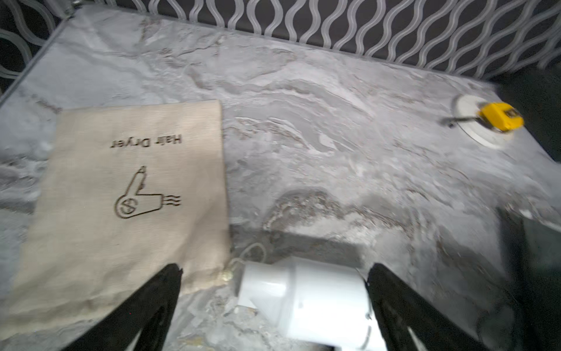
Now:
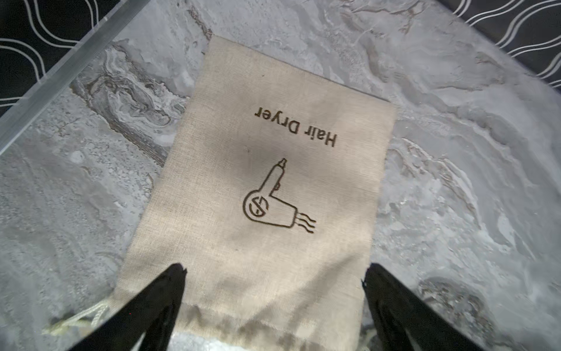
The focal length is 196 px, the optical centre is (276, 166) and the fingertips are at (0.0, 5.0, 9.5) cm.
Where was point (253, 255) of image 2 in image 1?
[133, 242]
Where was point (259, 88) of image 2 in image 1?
[109, 129]
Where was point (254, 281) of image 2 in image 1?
[138, 259]
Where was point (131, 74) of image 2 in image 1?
out of view
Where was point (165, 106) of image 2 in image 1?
[30, 172]
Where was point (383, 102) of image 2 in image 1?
[208, 101]
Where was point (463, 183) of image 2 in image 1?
[287, 127]
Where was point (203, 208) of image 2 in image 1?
[78, 227]
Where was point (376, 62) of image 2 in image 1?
[200, 80]
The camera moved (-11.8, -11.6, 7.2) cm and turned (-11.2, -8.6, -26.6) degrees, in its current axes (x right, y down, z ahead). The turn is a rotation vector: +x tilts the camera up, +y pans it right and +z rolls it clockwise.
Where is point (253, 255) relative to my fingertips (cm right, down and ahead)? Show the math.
Match in image 1: (133, 242)
Lens distortion: small
Corrected for the turn = (133, 242) rotated by (11.2, 8.6, 26.6) degrees = (168, 141)
Shift in y = 141 - 255 = -114 px
Pixels from centre = 141 - 166 = -25 px
Depth = (focal length × move down - pixels from centre × move ahead) / shift = (196 × (-11.6) - (-25) × 7.2) / (-114) = (-2273.6 - (-180)) / (-114) = -2093.6 / (-114) = 18.4 cm
Right of the camera ≈ -2.1 cm
Down from the camera ≈ 7.8 cm
Offset = (right, down, depth) - fingertips = (-2.1, 7.8, 18.4) - (0.0, 5.0, 9.5) = (-2.1, 2.8, 8.9) cm
Between the fingers? no
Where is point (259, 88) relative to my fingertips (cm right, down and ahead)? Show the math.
Match in image 1: (109, 129)
Lens distortion: small
Corrected for the turn = (109, 129) rotated by (11.2, 8.6, 26.6) degrees = (182, 29)
Shift in x = 182 - 259 = -77 px
Pixels from centre = 182 - 276 = -94 px
Depth = (focal length × move right - pixels from centre × move ahead) / shift = (196 × (-11.8) - (-94) × 7.2) / (-77) = (-2312.8 - (-676.8)) / (-77) = -1636 / (-77) = 21.2 cm
Right of the camera ≈ -1.8 cm
Down from the camera ≈ -7.8 cm
Offset = (right, down, depth) - fingertips = (-1.8, -7.8, 21.2) - (0.0, 5.0, 9.5) = (-1.8, -12.8, 11.7) cm
Between the fingers? no
